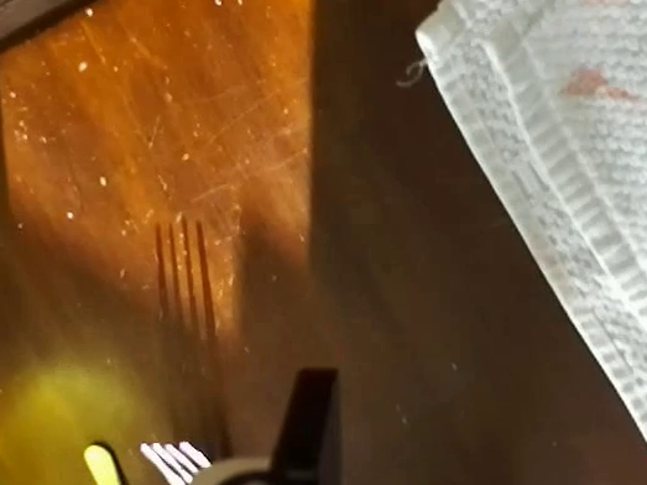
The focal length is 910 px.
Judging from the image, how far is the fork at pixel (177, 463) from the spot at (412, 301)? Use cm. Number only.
13.7
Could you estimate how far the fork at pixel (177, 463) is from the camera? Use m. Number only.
0.397
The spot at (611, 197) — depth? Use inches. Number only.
11.5
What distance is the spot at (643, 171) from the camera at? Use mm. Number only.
287
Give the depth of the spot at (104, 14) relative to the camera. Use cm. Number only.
33.5
